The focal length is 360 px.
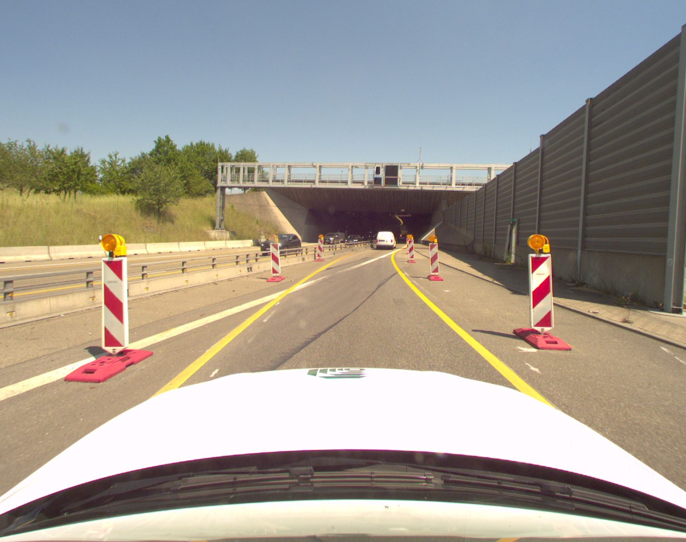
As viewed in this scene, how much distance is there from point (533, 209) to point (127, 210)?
110 ft

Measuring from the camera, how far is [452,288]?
10.3m

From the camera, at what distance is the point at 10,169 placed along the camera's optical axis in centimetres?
2856

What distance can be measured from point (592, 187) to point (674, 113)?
3622 mm

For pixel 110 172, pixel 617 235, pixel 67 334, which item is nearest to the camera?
pixel 67 334

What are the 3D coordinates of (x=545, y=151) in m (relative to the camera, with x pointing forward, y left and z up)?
(14.75, -8.44, 4.95)

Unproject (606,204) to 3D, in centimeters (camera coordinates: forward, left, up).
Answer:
(1010, -736, 185)

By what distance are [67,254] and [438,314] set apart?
23.1 m

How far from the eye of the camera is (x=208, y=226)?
4021 centimetres

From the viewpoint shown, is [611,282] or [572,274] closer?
[611,282]

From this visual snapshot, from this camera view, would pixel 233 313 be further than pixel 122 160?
No

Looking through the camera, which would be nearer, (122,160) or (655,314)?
(655,314)

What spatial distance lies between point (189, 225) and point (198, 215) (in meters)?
4.22

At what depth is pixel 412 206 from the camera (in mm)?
58391

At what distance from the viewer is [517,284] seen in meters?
10.7

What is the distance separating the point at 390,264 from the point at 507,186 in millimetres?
8845

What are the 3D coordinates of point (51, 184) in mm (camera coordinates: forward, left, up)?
(30615, 26320, 7674)

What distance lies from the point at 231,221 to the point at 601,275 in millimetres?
43901

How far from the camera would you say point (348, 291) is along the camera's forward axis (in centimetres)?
962

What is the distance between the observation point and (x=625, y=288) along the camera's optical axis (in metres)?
9.16

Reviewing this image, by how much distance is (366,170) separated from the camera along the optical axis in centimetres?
3737

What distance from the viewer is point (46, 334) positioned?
557 centimetres

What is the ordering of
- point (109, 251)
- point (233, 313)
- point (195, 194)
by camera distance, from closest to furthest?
point (233, 313)
point (109, 251)
point (195, 194)
